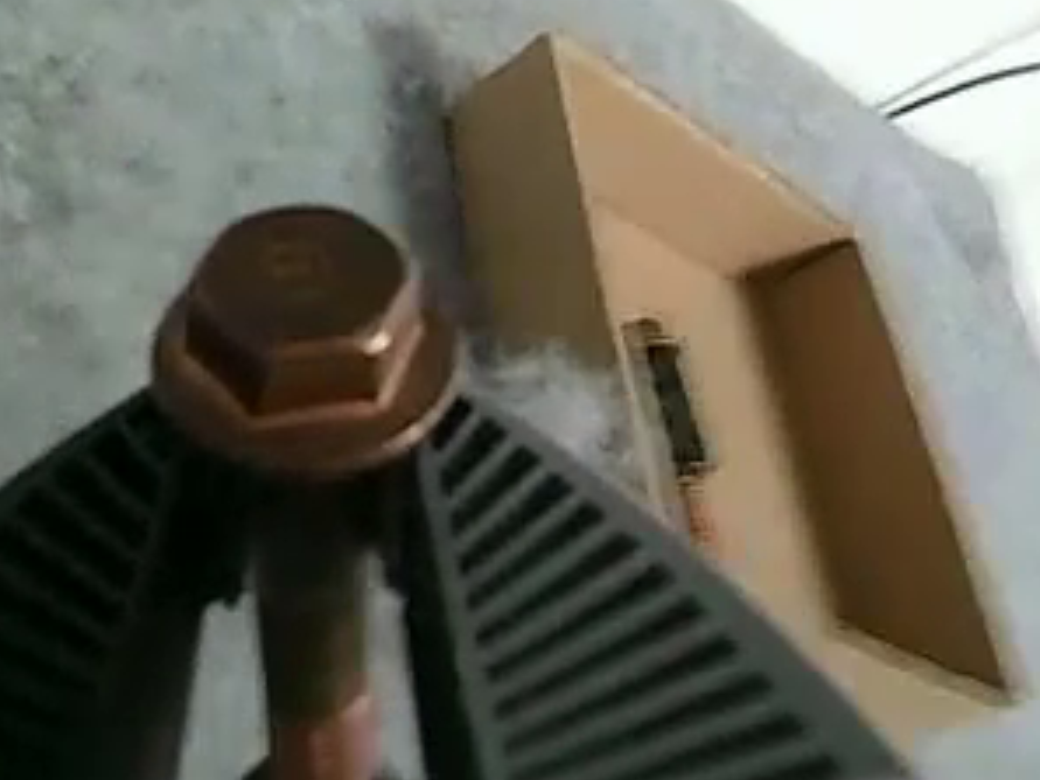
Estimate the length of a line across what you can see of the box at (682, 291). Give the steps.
Real size ≈ 20.2 cm
Edges: (490, 78), (1004, 647)
Apparent size = sqrt((1004 - 490)^2 + (647 - 78)^2) = 767 px
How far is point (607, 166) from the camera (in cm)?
46.2
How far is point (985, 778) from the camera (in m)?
0.46
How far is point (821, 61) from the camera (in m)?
0.72
